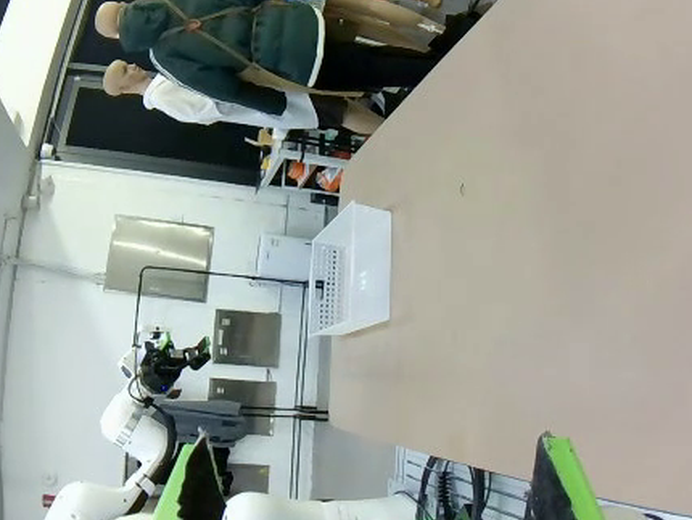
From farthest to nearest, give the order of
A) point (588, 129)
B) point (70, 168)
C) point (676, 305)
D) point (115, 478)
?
point (70, 168), point (115, 478), point (588, 129), point (676, 305)

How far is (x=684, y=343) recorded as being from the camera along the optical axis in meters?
0.388

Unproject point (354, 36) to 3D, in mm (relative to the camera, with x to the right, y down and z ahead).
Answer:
(37, -1049, 2609)

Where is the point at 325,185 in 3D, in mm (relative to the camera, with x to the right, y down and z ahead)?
(-131, -479, 3771)

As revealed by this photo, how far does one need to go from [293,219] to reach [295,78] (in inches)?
100.59

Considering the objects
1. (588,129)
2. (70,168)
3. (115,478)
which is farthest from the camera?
(70,168)

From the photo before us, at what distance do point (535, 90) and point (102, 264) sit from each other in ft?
13.540

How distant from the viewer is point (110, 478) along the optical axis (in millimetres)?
3878

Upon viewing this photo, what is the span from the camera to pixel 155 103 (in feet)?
7.743

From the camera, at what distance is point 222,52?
207.1 cm

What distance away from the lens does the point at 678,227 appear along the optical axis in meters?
0.408

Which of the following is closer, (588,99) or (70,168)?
(588,99)

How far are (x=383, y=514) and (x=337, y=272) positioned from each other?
0.494 meters

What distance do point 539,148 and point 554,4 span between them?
174 millimetres

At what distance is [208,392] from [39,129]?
2395 millimetres

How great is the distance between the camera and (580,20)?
548 mm

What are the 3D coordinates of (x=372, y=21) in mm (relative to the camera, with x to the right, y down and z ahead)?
(117, -1096, 2541)

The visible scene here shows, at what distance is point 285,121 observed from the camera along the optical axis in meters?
2.649

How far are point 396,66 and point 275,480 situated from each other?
3194 mm

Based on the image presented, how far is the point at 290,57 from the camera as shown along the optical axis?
211.8 cm

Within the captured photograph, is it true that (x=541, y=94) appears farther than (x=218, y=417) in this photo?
No

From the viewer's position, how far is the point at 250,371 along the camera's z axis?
4.311m

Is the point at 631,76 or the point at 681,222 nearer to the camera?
the point at 681,222
